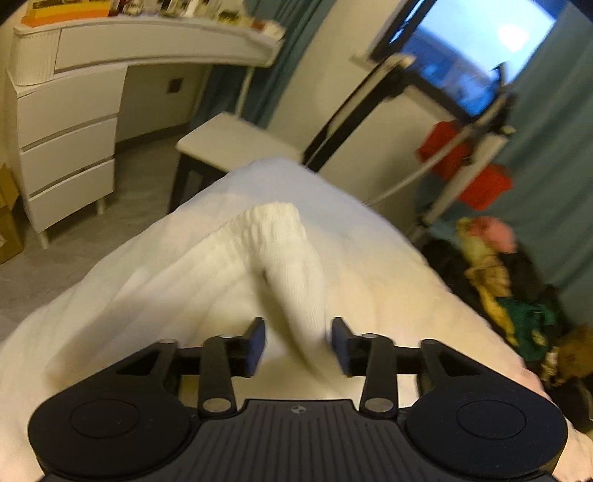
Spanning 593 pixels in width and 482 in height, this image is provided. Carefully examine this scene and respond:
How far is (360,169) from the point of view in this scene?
1.469m

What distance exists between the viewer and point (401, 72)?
0.569 metres

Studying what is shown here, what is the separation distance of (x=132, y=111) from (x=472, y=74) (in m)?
1.818

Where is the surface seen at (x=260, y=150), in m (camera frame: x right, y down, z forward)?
(-0.136, -0.389, 0.945)

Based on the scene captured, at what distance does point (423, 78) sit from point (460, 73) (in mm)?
250

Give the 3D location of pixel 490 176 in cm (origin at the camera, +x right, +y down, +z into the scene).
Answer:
(72.5, -30.7, 82.5)

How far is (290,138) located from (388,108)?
2.021 ft

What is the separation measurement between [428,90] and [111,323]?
1547 millimetres

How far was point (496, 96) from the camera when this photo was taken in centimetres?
55.7

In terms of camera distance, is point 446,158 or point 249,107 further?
point 249,107

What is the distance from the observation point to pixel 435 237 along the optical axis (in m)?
1.091

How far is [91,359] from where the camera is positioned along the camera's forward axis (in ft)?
0.472

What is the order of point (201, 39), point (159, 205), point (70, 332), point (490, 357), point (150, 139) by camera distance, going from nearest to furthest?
point (70, 332) → point (490, 357) → point (201, 39) → point (159, 205) → point (150, 139)

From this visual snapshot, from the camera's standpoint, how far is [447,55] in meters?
1.039

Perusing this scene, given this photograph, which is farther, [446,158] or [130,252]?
[446,158]

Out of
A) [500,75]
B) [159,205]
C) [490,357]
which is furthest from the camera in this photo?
[159,205]

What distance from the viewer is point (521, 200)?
1060mm

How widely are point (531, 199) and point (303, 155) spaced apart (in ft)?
3.919

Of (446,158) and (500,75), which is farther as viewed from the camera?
(446,158)

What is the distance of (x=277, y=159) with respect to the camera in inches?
17.12

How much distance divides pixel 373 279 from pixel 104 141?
93.5cm

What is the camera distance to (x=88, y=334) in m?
0.156

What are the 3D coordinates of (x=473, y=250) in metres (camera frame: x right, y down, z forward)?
(0.757, -0.033, 1.021)
